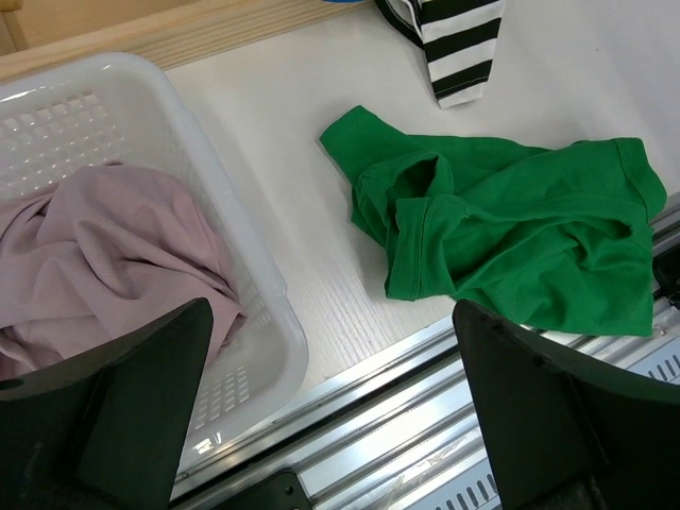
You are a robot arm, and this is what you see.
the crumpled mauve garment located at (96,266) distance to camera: 0.25 meters
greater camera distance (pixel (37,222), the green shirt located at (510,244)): the green shirt located at (510,244)
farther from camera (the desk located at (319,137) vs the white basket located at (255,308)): the desk
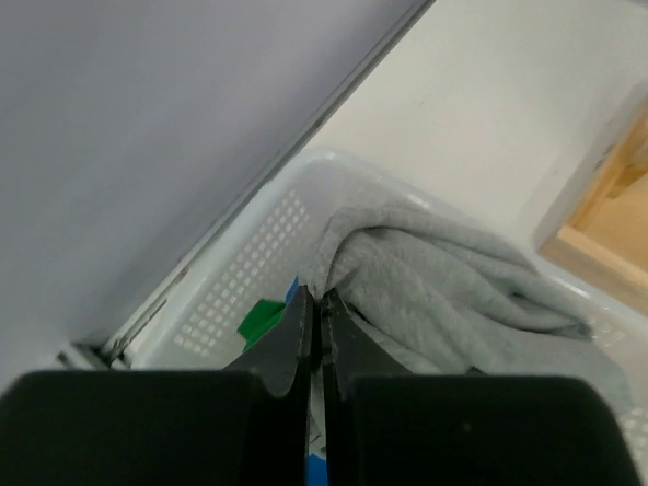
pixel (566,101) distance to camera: 0.50 meters
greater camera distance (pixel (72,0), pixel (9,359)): pixel (9,359)
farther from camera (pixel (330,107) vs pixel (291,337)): pixel (330,107)
